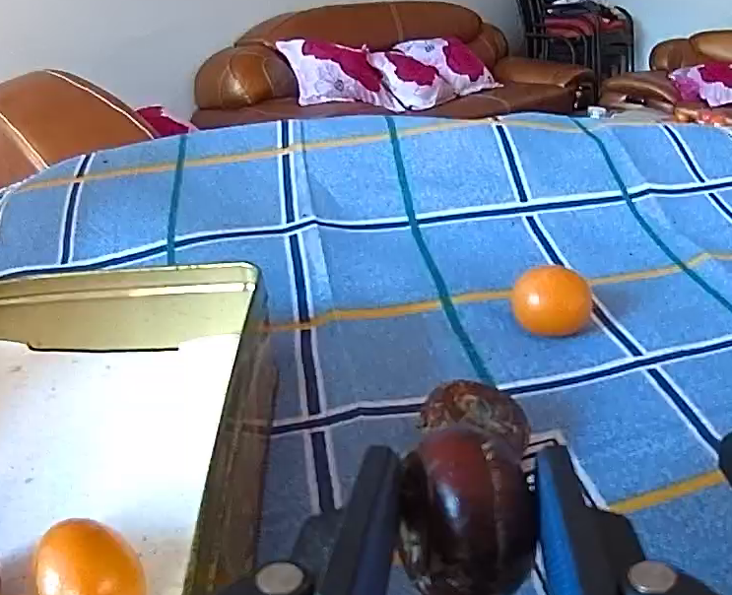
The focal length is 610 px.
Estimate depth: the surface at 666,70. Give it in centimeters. ~323.6 centimeters
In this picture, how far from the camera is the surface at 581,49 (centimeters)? ~350.0 centimeters
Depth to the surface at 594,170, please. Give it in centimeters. ~40.3 centimeters
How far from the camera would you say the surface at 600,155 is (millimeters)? ~411 millimeters
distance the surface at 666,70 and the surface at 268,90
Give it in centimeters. ~247.8 centimeters
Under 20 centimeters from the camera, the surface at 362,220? no
